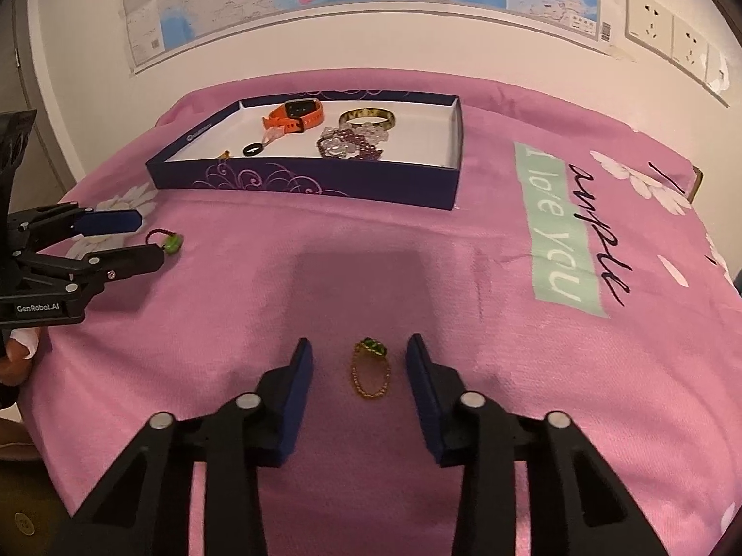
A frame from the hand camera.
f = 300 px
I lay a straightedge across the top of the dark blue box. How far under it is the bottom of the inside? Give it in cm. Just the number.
2.8
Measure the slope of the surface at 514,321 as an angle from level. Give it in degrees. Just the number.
0
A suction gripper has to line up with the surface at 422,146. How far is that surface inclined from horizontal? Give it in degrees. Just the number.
2
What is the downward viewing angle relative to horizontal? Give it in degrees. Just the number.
49
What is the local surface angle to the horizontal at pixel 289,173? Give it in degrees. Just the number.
88
